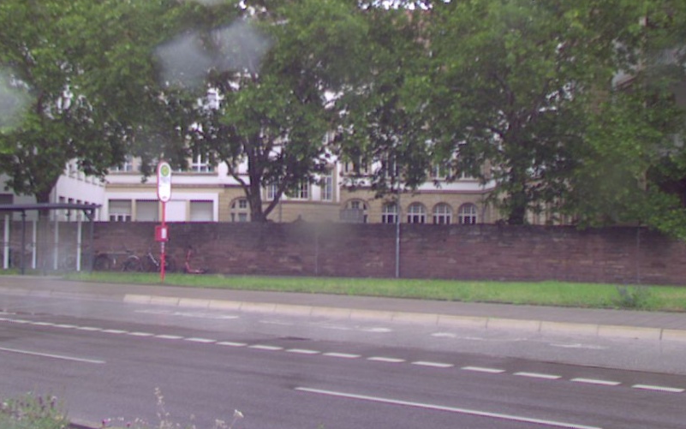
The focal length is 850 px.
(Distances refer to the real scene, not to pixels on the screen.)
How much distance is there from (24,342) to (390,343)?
224 inches

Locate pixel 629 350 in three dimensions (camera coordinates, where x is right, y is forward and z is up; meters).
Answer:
(4.43, 13.73, -2.06)

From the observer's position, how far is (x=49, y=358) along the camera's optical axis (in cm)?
1068

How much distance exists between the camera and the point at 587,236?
35.8 m

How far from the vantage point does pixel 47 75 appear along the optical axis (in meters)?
34.3

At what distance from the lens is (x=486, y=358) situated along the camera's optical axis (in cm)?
1210

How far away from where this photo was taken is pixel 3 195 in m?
53.1

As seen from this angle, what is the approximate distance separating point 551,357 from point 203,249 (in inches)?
1055

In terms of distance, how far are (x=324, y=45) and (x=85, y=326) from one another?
684 inches

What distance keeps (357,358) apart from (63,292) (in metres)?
14.1

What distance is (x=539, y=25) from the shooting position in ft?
95.3

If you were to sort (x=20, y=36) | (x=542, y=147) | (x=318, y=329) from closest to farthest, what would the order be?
(x=318, y=329) < (x=20, y=36) < (x=542, y=147)

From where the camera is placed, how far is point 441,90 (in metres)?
30.8

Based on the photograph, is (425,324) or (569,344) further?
(425,324)

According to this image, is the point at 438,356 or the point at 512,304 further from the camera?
the point at 512,304

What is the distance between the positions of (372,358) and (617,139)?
1029 inches

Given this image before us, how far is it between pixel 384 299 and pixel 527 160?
16.6 metres

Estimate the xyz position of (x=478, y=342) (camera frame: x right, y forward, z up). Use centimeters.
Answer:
(215, 1401, -200)

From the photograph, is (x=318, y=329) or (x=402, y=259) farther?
(x=402, y=259)

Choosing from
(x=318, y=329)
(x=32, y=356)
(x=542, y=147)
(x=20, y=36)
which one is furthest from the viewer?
(x=542, y=147)

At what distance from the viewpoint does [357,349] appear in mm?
13093

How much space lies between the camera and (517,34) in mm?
28514

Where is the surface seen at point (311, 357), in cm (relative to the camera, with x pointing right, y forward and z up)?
(-46, 1195, -194)
